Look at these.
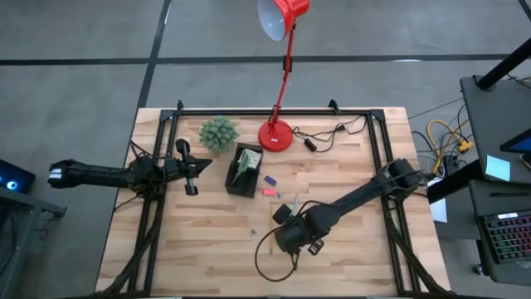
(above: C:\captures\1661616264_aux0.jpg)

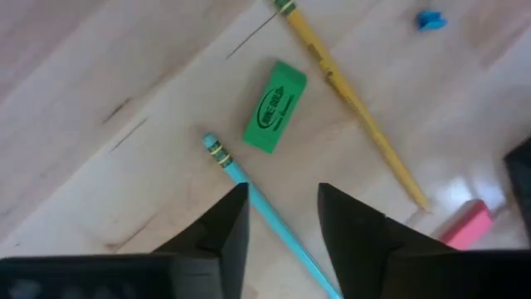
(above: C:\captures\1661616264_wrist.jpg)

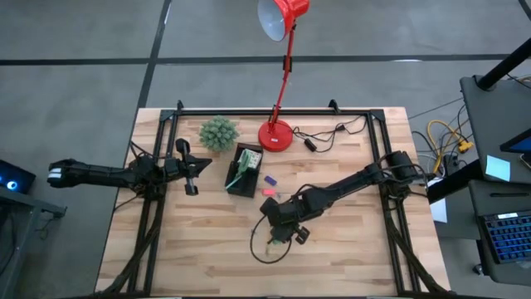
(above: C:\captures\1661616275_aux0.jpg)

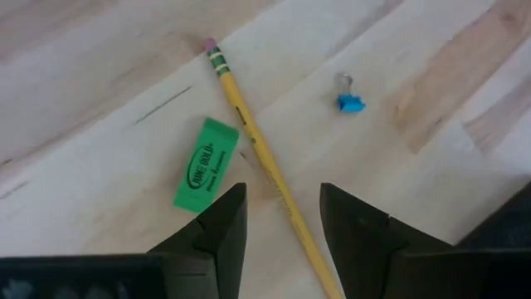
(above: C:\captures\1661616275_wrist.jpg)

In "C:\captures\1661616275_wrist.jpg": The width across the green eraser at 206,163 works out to 19 mm.
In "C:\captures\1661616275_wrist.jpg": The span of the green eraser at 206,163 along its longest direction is 48 mm.
